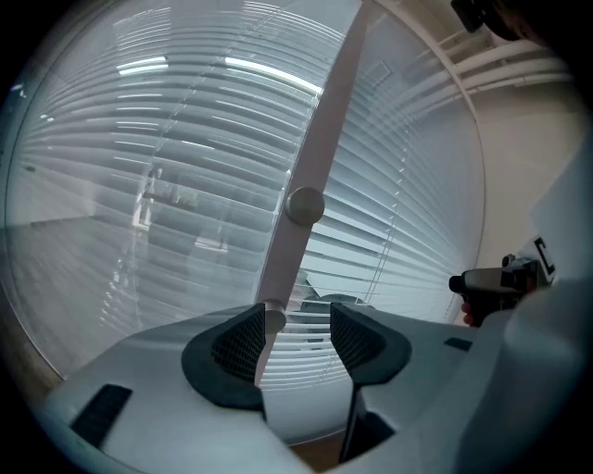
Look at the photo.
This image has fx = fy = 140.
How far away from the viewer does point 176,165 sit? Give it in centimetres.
15 centimetres, roughly.
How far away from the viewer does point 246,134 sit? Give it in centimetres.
18 centimetres, roughly.
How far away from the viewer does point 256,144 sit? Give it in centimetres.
19 centimetres, roughly.
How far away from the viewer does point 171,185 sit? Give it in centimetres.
16 centimetres, roughly.
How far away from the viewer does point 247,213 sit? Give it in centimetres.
20 centimetres, roughly.
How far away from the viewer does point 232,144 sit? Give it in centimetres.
17 centimetres, roughly.
